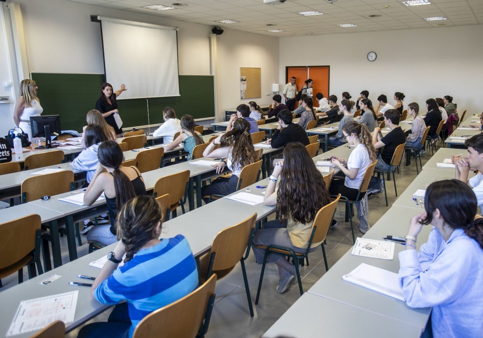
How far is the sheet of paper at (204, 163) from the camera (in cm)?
444.1
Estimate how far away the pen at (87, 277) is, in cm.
183.2
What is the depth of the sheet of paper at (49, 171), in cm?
393.4
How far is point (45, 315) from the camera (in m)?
1.555
